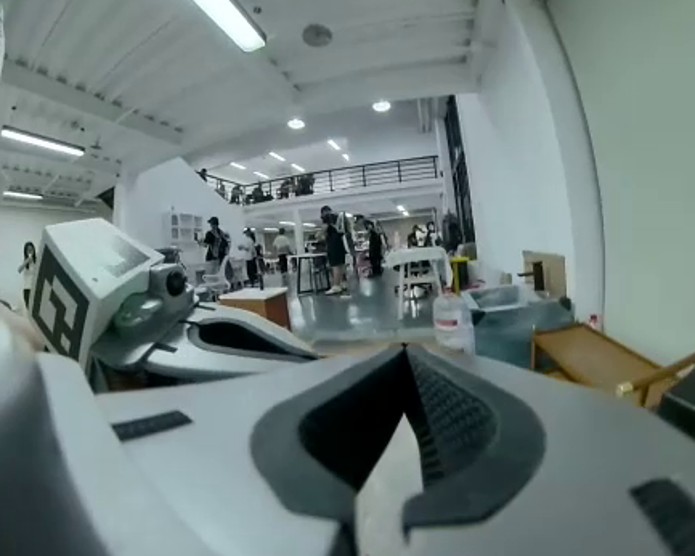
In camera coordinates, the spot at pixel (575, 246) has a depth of 0.85 metres.
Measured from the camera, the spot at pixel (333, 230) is 4.66 metres away.
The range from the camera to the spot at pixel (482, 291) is 1.45 metres.
